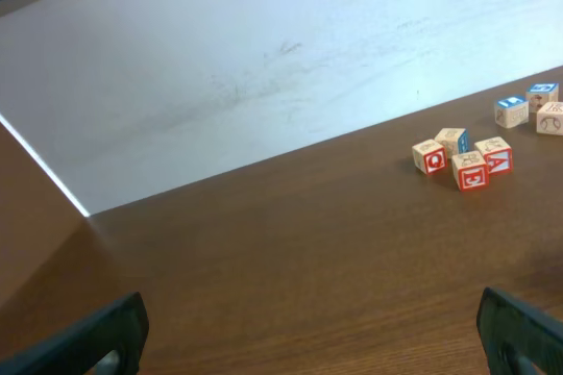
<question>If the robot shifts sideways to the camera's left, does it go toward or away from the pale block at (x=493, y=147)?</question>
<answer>away from</answer>
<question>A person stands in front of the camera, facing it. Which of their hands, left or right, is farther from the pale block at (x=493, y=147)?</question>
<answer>right</answer>
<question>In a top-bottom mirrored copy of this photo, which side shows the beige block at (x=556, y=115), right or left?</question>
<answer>right</answer>
